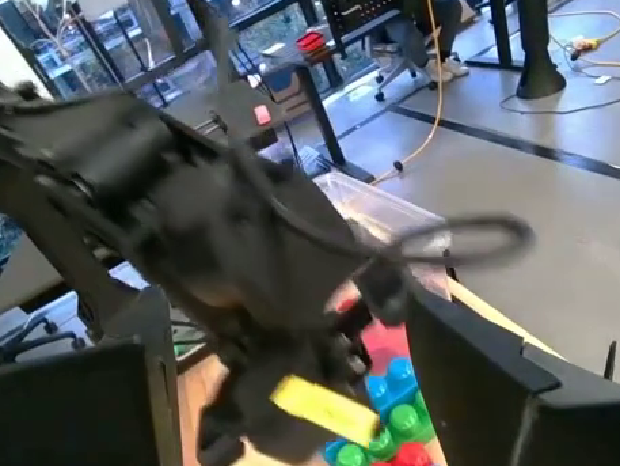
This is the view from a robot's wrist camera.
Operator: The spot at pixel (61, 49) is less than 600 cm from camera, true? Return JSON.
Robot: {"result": true}
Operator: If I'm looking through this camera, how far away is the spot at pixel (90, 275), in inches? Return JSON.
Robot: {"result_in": 19.7}
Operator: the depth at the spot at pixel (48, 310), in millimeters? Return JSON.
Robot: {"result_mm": 2612}
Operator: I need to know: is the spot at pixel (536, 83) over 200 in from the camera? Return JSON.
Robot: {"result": false}
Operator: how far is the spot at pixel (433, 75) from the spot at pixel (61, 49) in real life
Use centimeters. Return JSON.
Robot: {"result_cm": 254.0}
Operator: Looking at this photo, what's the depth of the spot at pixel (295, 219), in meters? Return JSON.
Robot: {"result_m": 0.191}
